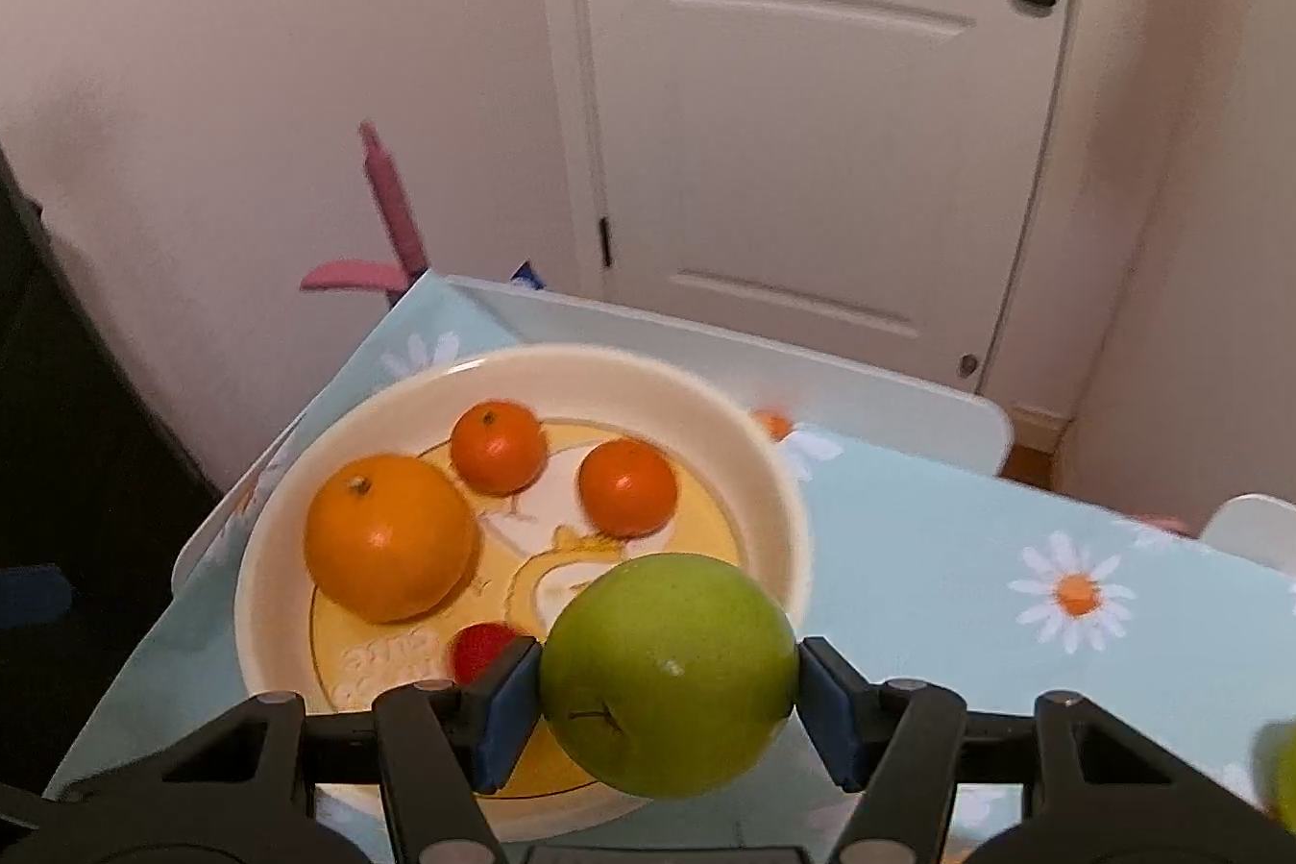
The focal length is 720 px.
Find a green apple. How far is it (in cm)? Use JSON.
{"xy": [667, 681], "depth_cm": 11.5}
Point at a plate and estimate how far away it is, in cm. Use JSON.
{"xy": [742, 508], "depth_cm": 26.2}
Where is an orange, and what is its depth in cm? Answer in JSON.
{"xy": [390, 538], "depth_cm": 21.7}
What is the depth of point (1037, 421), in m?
1.26
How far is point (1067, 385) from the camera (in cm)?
117.9
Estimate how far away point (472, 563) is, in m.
0.26
